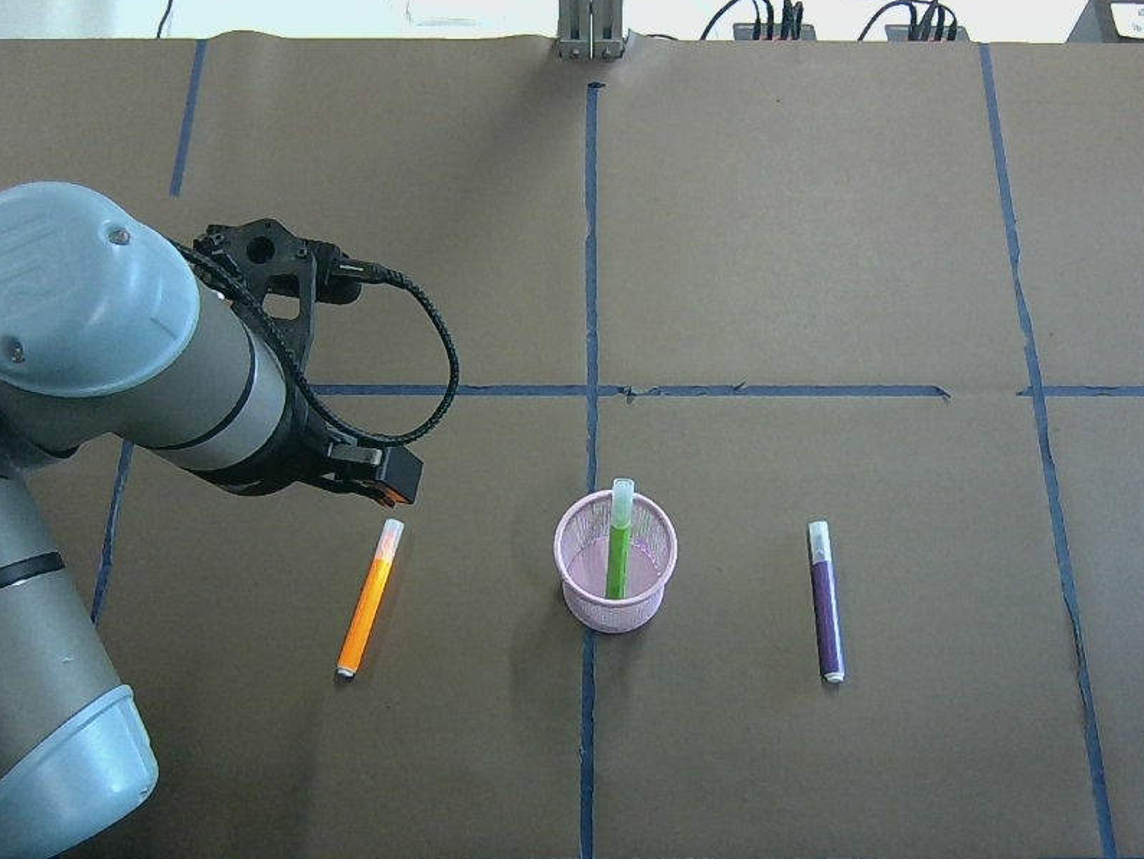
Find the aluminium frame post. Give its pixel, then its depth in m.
(590, 26), 0.992 m
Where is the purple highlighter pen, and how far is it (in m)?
(820, 533), 0.852 m
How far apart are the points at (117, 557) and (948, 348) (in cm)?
74.5
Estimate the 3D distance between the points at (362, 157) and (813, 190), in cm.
44.0
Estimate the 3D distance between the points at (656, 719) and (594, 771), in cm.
6.3
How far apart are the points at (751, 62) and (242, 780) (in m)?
0.832
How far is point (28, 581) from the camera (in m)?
0.398
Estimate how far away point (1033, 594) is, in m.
0.832
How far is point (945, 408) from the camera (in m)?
0.896
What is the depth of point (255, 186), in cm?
96.9
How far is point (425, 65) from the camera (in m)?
1.025
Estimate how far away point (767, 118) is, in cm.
101.1
